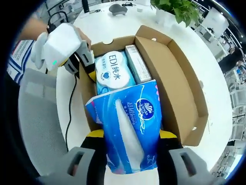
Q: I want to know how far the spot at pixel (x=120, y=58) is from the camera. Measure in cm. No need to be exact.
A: 19 centimeters
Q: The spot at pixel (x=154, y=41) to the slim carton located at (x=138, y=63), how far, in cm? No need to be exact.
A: 12 centimeters
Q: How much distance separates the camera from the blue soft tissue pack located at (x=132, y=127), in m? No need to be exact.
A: 0.08 meters
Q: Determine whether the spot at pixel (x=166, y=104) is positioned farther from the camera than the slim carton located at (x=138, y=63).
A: no
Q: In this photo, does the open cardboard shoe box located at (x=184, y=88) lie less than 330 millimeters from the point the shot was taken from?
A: yes
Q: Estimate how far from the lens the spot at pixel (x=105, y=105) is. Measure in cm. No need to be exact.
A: 8 centimeters
